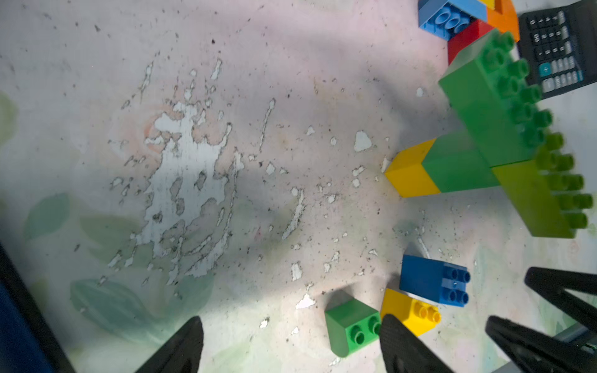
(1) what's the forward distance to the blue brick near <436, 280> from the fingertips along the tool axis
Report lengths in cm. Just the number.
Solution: 6.2
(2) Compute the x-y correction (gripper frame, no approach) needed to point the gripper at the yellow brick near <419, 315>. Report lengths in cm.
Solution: right by 9.8, down by 5.7
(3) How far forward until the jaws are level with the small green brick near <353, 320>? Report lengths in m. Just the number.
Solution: 0.036
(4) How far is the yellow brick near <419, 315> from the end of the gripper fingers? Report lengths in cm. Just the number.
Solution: 12.2
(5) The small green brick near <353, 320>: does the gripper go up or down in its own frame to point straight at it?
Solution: down
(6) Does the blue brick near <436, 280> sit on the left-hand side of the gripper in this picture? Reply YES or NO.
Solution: NO
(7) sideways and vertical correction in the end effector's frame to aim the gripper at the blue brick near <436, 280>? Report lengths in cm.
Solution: right by 11.8, down by 4.3
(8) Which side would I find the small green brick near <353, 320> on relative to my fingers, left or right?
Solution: right
